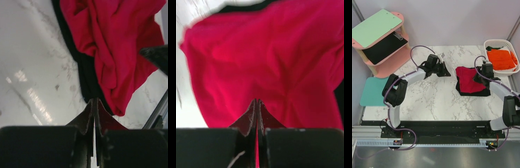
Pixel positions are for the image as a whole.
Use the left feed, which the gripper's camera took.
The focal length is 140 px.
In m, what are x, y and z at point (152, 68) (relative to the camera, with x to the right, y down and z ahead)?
(0.168, -0.038, 0.322)

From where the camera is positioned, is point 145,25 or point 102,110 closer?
point 102,110

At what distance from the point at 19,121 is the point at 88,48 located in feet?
0.483

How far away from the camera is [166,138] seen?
1.17 inches

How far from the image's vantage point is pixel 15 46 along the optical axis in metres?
0.186

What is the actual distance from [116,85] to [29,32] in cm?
16.6

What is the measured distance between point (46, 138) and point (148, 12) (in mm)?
314

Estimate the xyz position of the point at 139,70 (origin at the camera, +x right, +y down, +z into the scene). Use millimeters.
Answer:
(130, -31, 310)

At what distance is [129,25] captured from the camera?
0.252m

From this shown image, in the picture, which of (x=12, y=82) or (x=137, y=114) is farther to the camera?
(x=137, y=114)

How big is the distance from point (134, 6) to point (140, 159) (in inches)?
11.08

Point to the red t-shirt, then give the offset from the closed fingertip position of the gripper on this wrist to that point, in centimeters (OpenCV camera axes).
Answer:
(115, 45), offset (4.0, -8.2, 7.2)

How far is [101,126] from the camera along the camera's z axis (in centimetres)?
7.5

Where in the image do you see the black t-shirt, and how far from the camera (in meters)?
(87,75), 0.254 meters

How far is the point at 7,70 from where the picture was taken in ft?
0.602

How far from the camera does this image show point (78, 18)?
0.202 metres

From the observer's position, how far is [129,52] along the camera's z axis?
0.803 ft

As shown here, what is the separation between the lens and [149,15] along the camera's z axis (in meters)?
0.274
